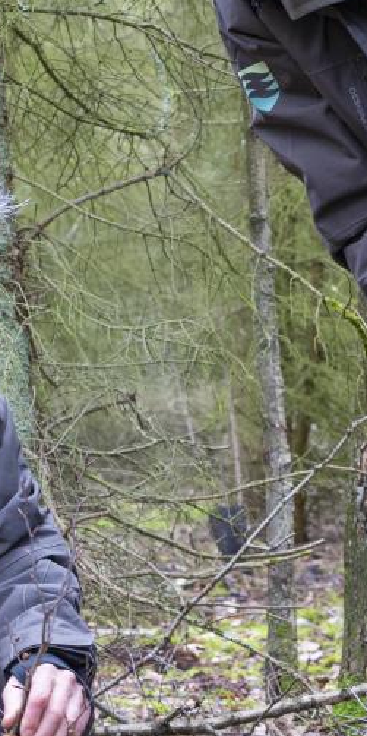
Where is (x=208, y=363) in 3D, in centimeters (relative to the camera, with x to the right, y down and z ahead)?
(10, -2, 521)

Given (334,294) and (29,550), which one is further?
(334,294)

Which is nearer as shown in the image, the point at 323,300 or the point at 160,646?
the point at 160,646

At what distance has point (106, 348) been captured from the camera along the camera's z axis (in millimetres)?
5813

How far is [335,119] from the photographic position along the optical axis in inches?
104

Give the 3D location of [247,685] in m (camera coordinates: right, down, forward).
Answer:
(0.31, 1.52, 6.20)

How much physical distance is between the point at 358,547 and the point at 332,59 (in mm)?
2829

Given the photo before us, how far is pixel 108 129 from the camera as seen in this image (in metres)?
5.25

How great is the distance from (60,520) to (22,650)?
6.02ft

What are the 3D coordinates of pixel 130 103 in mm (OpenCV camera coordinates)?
(-213, -1078, 5290)

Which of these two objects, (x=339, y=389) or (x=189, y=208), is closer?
(x=189, y=208)

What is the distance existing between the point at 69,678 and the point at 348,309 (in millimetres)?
2927

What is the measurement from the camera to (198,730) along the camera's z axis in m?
3.99

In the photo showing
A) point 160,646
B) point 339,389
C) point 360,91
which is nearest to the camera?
point 360,91

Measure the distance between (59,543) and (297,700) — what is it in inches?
73.4

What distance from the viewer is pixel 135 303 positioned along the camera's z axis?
23.0ft

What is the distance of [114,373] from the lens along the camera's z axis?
5.17 meters

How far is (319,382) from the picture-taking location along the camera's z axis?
9.73m

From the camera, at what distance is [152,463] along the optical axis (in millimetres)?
4932

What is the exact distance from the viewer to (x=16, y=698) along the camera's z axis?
2.45m

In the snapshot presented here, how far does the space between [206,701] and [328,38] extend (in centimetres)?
372

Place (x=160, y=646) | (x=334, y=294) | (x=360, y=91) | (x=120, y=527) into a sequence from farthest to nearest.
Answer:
(x=334, y=294), (x=120, y=527), (x=160, y=646), (x=360, y=91)

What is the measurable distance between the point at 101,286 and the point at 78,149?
37.3 inches
